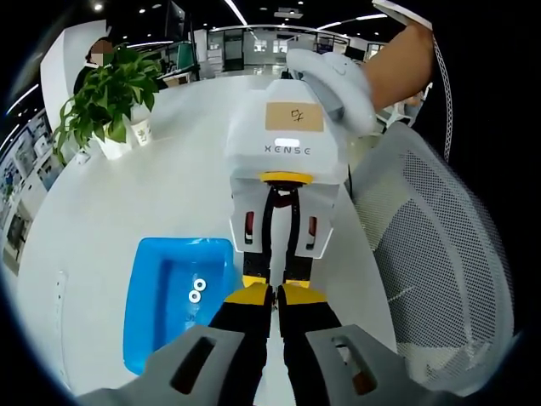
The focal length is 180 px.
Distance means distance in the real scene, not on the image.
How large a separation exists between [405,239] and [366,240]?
68 mm

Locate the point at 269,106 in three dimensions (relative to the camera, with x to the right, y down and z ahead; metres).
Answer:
(-0.001, -0.043, 0.072)

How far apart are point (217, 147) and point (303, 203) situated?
335mm

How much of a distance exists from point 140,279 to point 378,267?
0.342 metres

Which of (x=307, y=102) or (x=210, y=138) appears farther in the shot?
(x=210, y=138)

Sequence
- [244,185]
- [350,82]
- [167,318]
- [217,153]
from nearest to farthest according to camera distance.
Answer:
[350,82] < [244,185] < [167,318] < [217,153]

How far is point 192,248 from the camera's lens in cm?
18.7

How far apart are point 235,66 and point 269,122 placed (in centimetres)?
588.8

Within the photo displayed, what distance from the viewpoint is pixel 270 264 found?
22.1 cm

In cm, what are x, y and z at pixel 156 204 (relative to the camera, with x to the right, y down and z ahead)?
(-21.0, 0.3, 28.2)

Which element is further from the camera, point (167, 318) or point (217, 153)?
point (217, 153)

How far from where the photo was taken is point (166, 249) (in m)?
0.192

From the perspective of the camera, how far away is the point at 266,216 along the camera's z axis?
0.144 m

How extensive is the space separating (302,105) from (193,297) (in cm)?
22.2

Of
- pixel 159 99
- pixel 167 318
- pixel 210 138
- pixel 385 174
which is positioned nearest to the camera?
pixel 167 318

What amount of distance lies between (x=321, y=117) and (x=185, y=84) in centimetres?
162.6

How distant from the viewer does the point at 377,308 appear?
173 mm

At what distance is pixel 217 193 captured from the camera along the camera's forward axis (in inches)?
11.90

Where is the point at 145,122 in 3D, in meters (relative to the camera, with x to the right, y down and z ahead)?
(-0.368, -0.234, 0.392)

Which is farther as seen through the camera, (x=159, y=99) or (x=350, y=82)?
(x=159, y=99)

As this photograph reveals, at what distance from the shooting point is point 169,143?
43.0 cm

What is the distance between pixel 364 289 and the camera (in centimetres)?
19.3

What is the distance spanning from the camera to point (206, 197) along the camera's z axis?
0.967 feet
